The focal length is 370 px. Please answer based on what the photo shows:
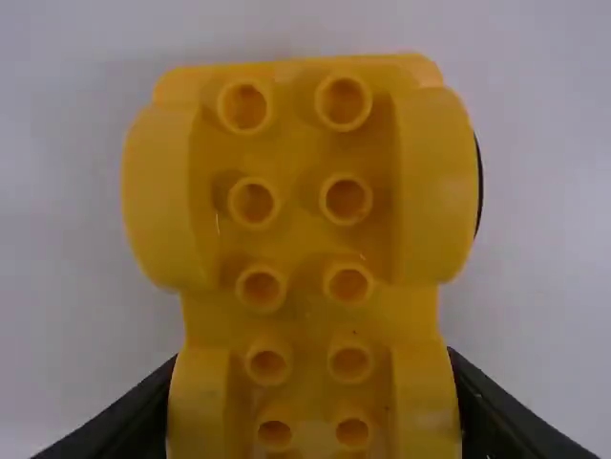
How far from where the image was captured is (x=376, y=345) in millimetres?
75

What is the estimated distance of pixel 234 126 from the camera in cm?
6.5

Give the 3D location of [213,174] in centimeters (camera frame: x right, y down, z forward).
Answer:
(-1.8, -1.1, 6.8)

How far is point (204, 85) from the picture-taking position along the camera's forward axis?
68mm

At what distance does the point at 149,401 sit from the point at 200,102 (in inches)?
2.16

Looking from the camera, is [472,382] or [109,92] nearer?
[472,382]

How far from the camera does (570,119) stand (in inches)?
3.85

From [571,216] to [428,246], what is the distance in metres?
0.07

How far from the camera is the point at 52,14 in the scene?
93mm

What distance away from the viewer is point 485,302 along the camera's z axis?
0.11 meters

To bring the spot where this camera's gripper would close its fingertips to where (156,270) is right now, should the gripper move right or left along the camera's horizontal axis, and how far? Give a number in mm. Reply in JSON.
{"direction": "left", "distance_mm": 28}

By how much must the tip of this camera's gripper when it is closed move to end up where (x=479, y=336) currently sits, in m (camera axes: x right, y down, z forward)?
(0.048, -0.004, 0.014)

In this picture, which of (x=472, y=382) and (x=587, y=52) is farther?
(x=587, y=52)

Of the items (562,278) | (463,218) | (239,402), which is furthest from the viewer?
(562,278)

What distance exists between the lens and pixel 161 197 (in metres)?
0.06

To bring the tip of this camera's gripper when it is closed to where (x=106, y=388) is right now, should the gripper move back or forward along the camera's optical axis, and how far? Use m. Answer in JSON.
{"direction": "forward", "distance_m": 0.020}

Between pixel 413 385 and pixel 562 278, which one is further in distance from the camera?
pixel 562 278

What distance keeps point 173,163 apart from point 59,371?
94 millimetres

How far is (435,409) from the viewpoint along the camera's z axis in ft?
0.20

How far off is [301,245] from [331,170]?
0.049 ft

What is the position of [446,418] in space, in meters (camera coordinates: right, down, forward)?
(0.022, 0.030, 0.060)

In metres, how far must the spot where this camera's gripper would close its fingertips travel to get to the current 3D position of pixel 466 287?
0.05

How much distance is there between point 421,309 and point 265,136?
0.04 metres

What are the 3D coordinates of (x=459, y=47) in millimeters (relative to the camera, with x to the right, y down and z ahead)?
(37, -47, 93)

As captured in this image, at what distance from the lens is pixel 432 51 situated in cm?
9.4

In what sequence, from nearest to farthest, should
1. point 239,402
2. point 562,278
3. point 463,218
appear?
point 463,218
point 239,402
point 562,278

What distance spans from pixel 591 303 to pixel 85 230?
0.15 m
